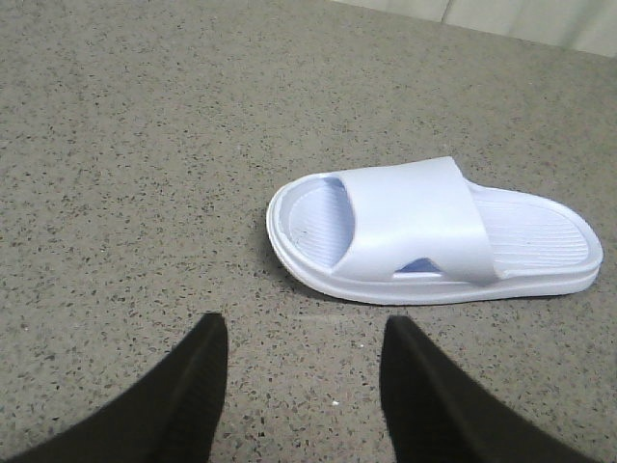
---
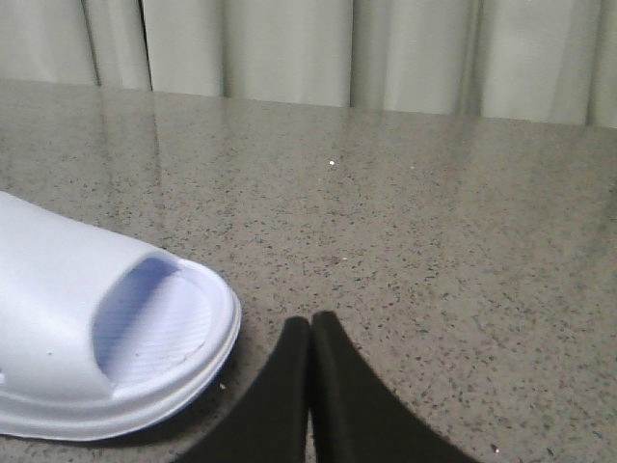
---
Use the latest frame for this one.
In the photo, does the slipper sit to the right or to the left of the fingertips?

Left.

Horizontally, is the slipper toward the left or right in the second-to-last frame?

Right.

